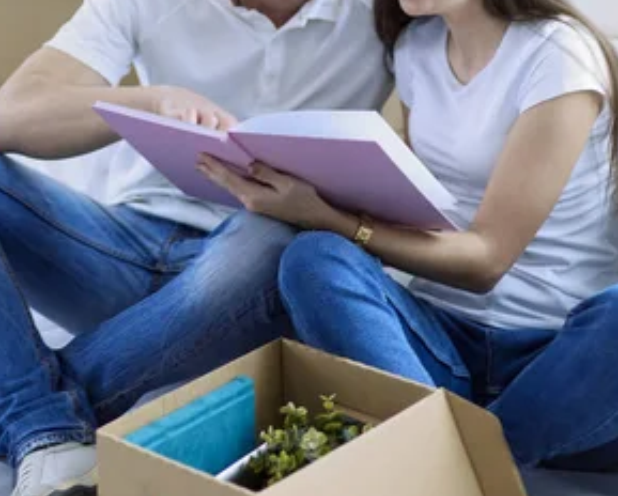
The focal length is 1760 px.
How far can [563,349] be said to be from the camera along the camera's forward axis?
174 cm

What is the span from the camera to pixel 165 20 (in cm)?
202

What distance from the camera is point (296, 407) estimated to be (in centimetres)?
171

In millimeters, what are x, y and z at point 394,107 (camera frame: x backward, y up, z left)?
(-2706, 215, -131)

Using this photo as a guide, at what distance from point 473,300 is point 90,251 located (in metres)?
0.43

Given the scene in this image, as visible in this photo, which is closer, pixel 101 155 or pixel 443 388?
pixel 443 388

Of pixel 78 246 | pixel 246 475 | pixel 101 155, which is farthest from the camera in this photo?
pixel 101 155

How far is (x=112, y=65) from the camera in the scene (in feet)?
6.58

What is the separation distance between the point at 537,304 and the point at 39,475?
0.54m

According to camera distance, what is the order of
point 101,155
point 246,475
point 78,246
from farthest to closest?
point 101,155 → point 78,246 → point 246,475

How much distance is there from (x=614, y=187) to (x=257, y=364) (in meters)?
0.46

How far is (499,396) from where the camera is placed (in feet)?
5.95

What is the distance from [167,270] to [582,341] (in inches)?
20.1

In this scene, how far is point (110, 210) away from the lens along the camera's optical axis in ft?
6.63

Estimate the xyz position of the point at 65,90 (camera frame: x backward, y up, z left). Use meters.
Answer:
(-1.94, 0.17, 0.27)

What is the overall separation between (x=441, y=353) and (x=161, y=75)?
0.49 meters

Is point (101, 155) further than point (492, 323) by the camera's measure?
Yes

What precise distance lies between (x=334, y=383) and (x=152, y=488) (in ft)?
0.79

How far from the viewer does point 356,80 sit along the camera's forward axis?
6.67 feet

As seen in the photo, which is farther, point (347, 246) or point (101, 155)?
point (101, 155)

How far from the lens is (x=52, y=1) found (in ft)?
11.2

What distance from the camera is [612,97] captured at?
1.84 metres

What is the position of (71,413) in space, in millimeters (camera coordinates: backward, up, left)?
(-1863, -172, 246)
